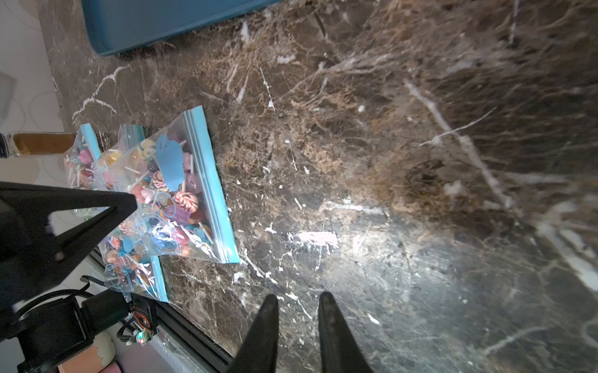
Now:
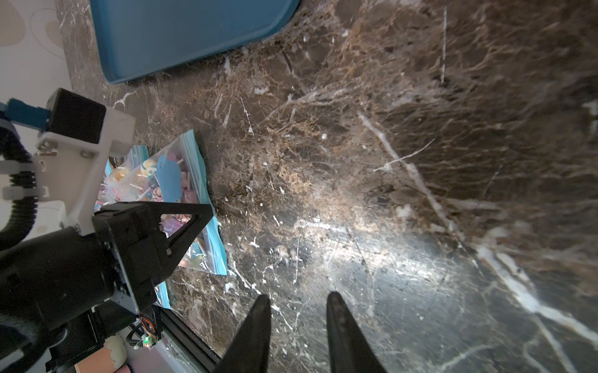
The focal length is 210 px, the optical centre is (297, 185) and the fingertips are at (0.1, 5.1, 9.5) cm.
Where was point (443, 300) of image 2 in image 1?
[492, 281]
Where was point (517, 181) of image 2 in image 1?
[593, 150]
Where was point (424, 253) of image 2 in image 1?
[473, 232]
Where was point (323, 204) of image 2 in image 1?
[355, 184]
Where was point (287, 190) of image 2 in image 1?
[313, 170]
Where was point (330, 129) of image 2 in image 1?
[369, 100]
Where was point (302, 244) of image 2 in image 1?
[328, 228]
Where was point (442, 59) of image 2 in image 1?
[513, 16]
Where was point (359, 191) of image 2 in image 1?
[400, 167]
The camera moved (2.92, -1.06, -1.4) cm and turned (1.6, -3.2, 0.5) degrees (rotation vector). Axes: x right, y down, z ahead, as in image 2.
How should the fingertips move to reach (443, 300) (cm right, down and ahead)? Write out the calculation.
Match in image 1: (492, 281)
Lens distortion: small
Corrected for the turn = (492, 281) rotated by (-1.6, 3.2, -0.5) degrees = (519, 292)
Shift in x = 519 - 443 = 76 px
Pixels from centre = 519 - 297 = 222 px
Depth = (focal length * move right - pixels from centre * move ahead) / shift = (210 * 2.92 - 222 * (-1.4)) / 76 = (613.2 - (-310.8)) / 76 = 924 / 76 = 12.2 cm
Right of the camera ~ 8.5 cm
Down from the camera ~ 6.3 cm
Offset = (right, down, depth) - fingertips = (8.5, 6.3, 12.2) - (0.1, 5.1, 9.5) = (8.4, 1.2, 2.7) cm
If I closed now, would that point be between the fingertips? no
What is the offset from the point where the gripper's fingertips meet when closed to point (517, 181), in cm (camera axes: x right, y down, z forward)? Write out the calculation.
Match in image 1: (593, 150)
Lens distortion: small
Corrected for the turn = (593, 150) rotated by (-1.6, 3.2, -0.5) degrees = (629, 150)
Shift in x = 629 - 517 = 112 px
Pixels from centre = 629 - 297 = 332 px
Depth = (focal length * move right - pixels from centre * move ahead) / shift = (210 * 2.92 - 332 * (-1.4)) / 112 = (613.2 - (-464.8)) / 112 = 1078 / 112 = 9.6 cm
Right of the camera = (x - centre x) * depth / focal length = (517 - 297) * 9.6 / 210 = 10.1 cm
Down from the camera = (y - centre y) * depth / focal length = (181 - 185) * 9.6 / 210 = -0.2 cm
Offset = (right, down, depth) - fingertips = (10.1, -0.2, 9.6) - (0.1, 5.1, 9.5) = (10.0, -5.3, 0.1) cm
If I closed now, would that point be between the fingertips? no
